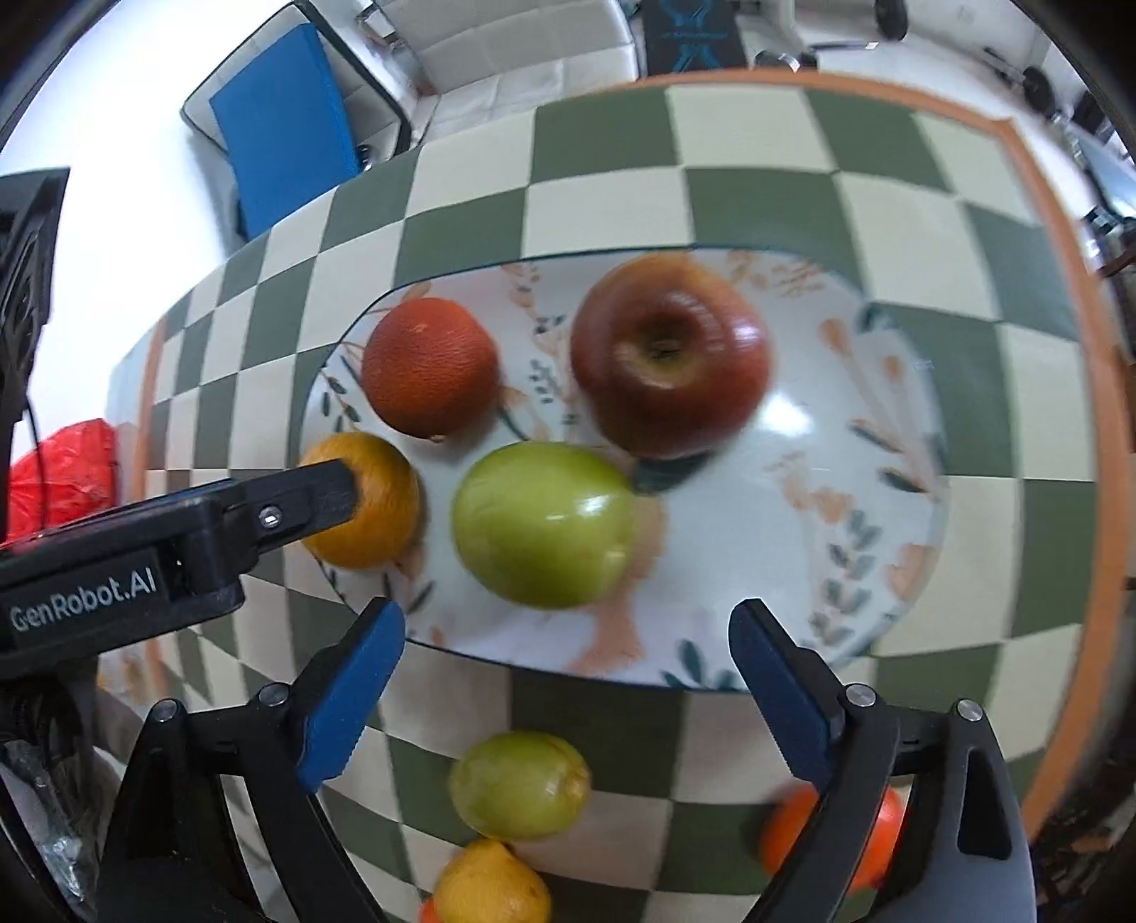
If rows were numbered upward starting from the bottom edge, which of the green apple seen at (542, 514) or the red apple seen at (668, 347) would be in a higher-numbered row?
the red apple
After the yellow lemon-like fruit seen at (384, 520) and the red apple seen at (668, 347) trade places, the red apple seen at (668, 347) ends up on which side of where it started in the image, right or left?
left
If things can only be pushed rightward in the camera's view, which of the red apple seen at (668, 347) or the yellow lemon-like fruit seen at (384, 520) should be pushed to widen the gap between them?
the red apple
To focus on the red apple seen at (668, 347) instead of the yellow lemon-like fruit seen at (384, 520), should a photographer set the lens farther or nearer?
nearer
